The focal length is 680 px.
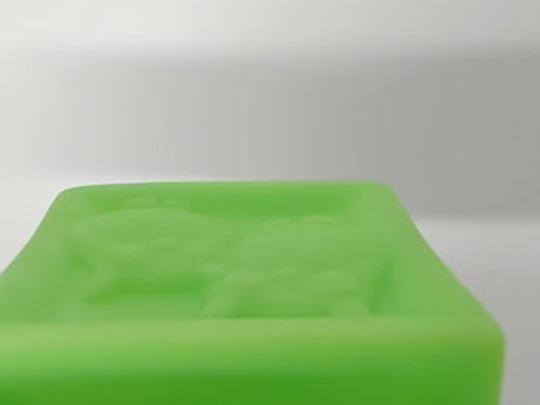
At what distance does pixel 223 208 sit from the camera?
0.319ft

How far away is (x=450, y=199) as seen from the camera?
24.4cm

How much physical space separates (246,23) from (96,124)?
61mm

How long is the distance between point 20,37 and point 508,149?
169 mm

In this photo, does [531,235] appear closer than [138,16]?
No

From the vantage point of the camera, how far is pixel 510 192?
0.244 m

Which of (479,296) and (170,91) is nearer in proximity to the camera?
(170,91)

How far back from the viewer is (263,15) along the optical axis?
22.4 cm

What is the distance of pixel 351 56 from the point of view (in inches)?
9.00

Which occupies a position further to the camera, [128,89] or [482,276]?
[482,276]

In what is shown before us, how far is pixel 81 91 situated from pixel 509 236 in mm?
158

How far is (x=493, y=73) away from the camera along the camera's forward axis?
9.13 inches

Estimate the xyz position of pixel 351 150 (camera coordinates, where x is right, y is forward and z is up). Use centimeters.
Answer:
(2.8, 23.8, 1.8)

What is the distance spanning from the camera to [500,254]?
0.822ft

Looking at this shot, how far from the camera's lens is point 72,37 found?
0.224 meters

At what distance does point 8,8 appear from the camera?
0.220 metres

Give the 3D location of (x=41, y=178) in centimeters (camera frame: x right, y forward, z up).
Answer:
(-8.0, 23.7, 0.8)

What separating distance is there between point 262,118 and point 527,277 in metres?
0.113

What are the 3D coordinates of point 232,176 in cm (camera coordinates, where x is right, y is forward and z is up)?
(-1.3, 23.9, 0.9)

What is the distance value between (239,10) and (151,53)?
32 mm

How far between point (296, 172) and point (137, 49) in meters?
0.068
